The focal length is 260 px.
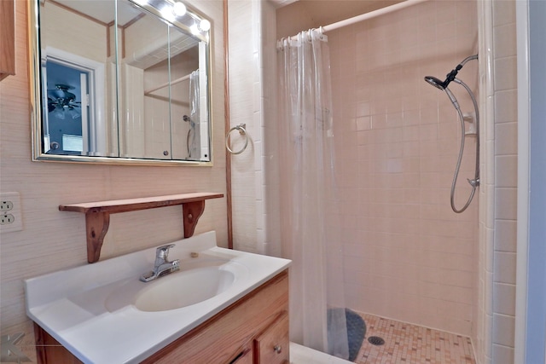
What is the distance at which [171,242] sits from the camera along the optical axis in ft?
3.93

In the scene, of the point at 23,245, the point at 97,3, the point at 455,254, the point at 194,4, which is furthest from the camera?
the point at 455,254

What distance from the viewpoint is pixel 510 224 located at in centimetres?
89

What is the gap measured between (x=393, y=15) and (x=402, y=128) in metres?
0.84

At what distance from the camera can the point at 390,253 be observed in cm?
204

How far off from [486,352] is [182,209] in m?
1.33

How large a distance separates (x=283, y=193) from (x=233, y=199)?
30 centimetres

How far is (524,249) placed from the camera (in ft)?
2.64

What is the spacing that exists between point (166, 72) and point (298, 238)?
42.5 inches

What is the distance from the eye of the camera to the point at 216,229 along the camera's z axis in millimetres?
1455

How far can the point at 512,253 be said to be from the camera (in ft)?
2.93

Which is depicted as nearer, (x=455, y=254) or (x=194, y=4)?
(x=194, y=4)

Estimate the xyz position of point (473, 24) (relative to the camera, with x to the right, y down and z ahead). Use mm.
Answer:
(1295, -1017, 1708)

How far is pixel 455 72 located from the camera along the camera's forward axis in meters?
1.43

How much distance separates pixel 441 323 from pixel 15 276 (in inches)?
92.6

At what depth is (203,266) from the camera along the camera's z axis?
3.75 ft

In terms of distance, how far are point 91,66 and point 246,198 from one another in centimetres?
89

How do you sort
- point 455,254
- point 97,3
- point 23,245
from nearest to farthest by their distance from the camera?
point 23,245 → point 97,3 → point 455,254

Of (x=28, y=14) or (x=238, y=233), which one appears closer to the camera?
(x=28, y=14)

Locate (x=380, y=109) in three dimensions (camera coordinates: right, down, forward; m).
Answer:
(0.83, -0.56, 2.03)

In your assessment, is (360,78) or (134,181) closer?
(134,181)

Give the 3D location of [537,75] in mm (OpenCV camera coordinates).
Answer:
(756, -305, 758)

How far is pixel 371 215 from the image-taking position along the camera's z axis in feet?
6.90
